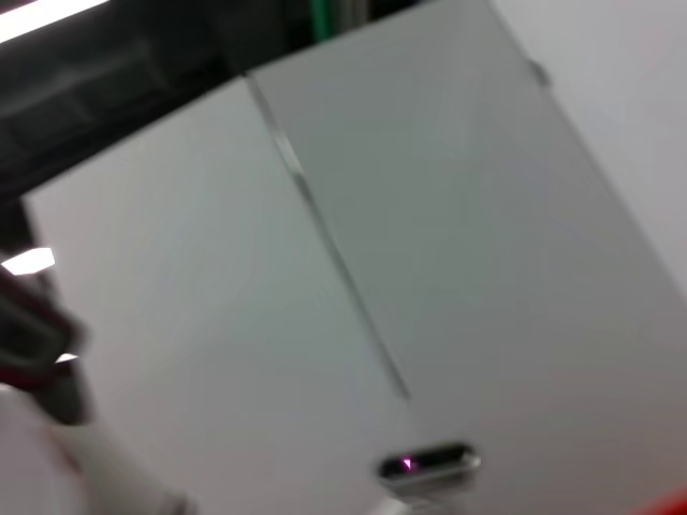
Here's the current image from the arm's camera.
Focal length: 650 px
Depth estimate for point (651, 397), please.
82.8 cm
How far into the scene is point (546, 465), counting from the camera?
79.9 cm
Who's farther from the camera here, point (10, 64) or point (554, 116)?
point (10, 64)
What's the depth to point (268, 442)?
81.4 cm
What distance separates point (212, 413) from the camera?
83.1 cm
